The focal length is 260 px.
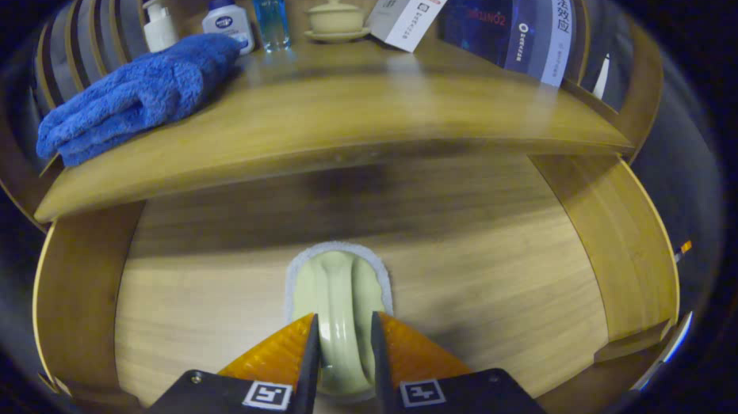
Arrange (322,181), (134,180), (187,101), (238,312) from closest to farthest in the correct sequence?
(134,180)
(187,101)
(238,312)
(322,181)

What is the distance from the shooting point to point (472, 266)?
0.643ft

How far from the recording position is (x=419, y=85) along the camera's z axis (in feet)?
0.514

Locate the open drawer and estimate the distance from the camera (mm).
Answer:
[509, 273], 191 mm

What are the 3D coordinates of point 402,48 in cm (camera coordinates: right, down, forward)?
(3.8, -18.9, 22.0)

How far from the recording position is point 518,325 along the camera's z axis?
16.1 cm

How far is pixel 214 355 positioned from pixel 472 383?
0.611ft

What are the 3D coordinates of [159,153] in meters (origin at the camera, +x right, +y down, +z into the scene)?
(-0.118, -0.038, 0.109)

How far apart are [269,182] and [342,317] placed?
18.3 centimetres

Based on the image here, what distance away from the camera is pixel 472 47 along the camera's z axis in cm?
25.3

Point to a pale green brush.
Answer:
(339, 296)

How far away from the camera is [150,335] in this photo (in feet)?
0.463

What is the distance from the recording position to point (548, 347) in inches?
5.69

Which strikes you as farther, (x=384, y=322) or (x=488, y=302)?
(x=488, y=302)

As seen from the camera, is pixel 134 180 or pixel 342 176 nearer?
pixel 134 180

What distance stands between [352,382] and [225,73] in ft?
0.881

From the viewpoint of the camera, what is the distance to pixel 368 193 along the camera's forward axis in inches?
9.55

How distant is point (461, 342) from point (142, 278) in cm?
30.0

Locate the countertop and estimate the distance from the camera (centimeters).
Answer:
[326, 123], 11.9 centimeters

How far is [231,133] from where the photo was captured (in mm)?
116
